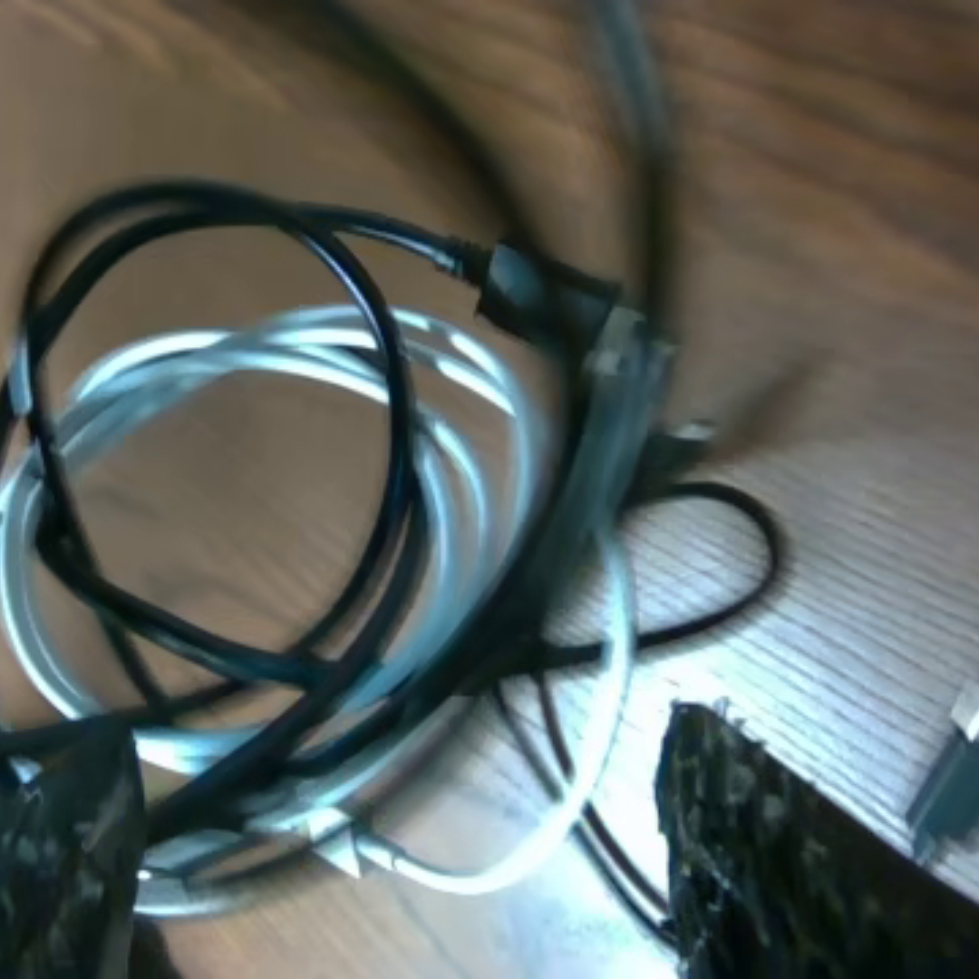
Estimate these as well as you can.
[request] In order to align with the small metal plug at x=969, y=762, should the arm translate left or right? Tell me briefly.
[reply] Right, I think.
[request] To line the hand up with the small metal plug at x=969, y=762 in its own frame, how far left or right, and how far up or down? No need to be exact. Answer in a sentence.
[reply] Shift 138 mm to the right and 73 mm down.
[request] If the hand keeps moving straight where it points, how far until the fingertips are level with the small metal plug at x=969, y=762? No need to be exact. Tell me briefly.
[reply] Around 88 mm to go.
